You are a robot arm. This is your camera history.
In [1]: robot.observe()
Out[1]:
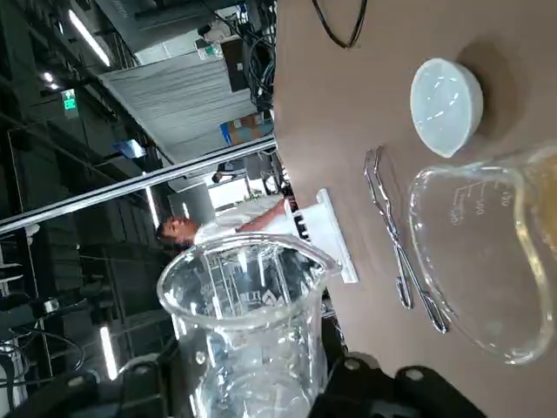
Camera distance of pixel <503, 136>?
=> ~8.6 inches
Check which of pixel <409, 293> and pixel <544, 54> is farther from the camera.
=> pixel <409, 293>
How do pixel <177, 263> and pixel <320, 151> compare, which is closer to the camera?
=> pixel <177, 263>
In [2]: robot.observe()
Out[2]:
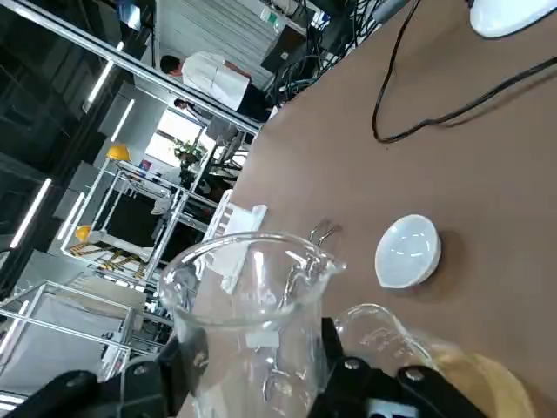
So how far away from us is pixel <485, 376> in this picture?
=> ~7.1 inches
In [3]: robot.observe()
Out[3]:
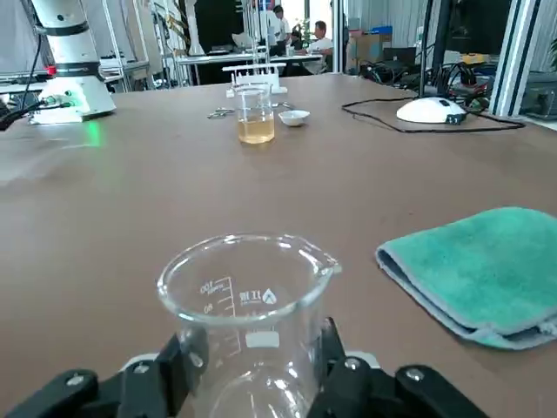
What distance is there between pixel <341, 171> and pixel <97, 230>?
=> ~12.4 inches
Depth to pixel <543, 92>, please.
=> ~26.7 inches
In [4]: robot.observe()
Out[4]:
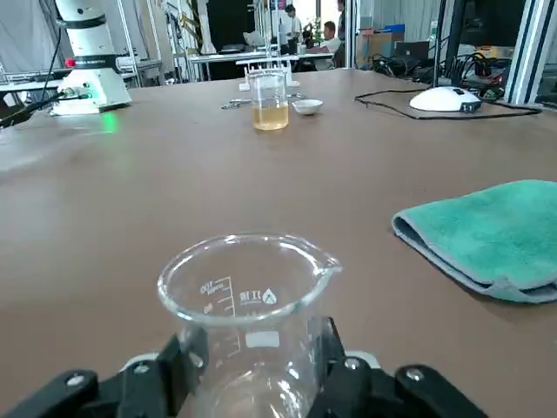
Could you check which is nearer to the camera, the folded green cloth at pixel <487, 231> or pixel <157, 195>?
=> the folded green cloth at pixel <487, 231>
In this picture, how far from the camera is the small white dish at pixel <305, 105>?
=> ~29.6 inches
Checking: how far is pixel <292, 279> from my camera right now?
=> ~5.7 inches
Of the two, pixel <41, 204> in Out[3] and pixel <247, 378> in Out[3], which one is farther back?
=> pixel <41, 204> in Out[3]
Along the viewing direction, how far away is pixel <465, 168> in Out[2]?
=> ~11.7 inches
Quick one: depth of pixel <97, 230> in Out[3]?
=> ~14.3 inches
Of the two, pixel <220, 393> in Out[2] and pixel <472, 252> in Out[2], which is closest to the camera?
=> pixel <220, 393> in Out[2]
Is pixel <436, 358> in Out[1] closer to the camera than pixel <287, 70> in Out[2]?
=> yes
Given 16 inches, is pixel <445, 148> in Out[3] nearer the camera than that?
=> no
